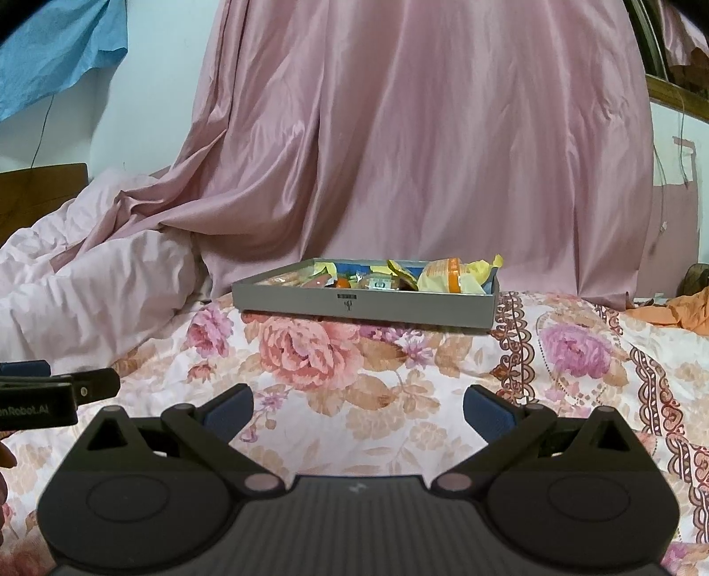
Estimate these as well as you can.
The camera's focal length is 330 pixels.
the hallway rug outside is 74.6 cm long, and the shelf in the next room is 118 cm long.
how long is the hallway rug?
74.6 cm
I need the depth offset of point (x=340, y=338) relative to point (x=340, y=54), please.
-10.8 centimetres
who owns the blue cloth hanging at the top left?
can't tell from the photo
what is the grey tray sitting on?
it's sitting on the flowery bedspread.
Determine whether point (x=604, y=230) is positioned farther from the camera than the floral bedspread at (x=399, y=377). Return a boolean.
True
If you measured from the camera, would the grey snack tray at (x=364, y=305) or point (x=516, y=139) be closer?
The grey snack tray at (x=364, y=305)
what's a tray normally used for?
it's used for holding or carrying small things together.
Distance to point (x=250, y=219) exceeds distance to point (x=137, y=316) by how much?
12.4 centimetres
